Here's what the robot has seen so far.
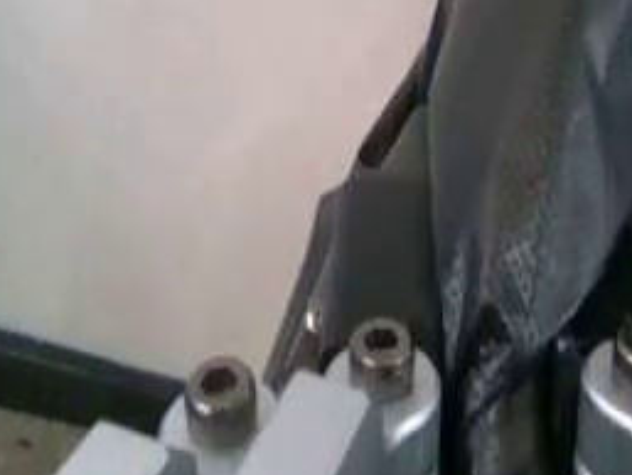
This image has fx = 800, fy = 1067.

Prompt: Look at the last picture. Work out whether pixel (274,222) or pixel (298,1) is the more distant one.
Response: pixel (274,222)

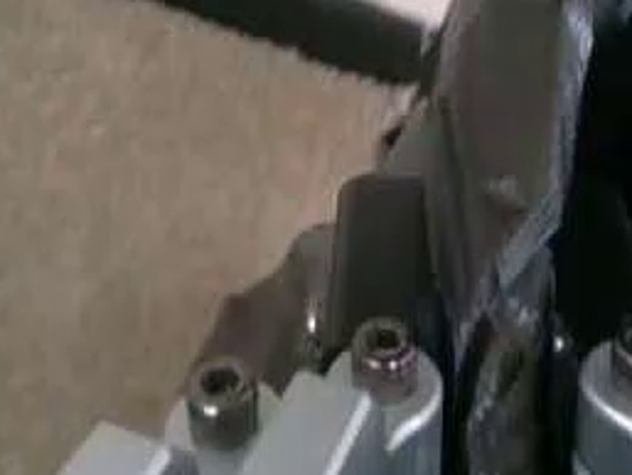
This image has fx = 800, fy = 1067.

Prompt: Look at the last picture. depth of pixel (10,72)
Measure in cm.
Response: 45.2 centimetres

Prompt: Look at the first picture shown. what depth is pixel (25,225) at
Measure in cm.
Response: 44.1 centimetres

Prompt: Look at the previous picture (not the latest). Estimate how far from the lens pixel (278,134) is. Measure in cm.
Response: 40.3 centimetres

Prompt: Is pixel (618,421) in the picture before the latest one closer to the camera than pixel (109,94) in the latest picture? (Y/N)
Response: Y

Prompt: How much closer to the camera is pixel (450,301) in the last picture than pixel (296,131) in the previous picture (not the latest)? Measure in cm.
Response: 30.1 centimetres

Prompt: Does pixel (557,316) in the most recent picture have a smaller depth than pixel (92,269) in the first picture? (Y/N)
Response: Y

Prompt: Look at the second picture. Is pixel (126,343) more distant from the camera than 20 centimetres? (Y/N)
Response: Y

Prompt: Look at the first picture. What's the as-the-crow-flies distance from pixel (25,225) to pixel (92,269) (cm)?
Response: 4.0 centimetres

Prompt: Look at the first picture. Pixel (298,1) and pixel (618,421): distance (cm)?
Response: 29.6 centimetres

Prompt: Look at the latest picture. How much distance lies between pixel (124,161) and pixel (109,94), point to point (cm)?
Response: 3.2 centimetres

